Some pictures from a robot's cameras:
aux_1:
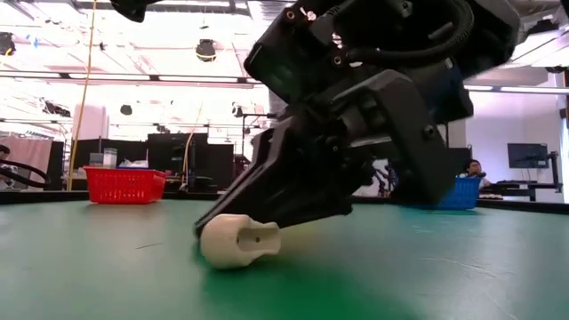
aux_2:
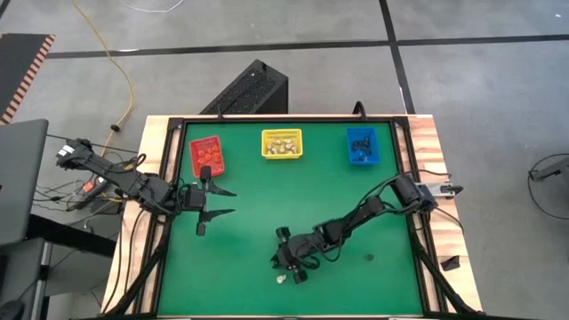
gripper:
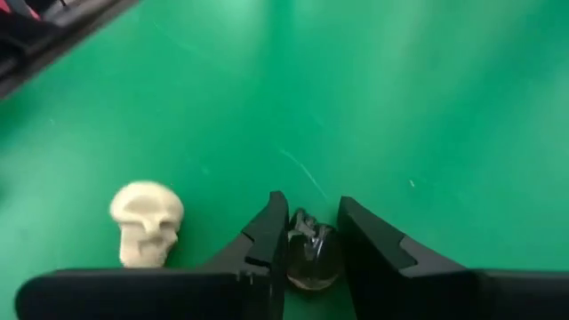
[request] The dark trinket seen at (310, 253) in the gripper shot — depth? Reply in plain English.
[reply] Somewhere near 3.4 in.
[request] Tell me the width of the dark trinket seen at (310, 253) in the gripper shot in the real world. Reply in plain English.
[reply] Looks like 0.6 in.
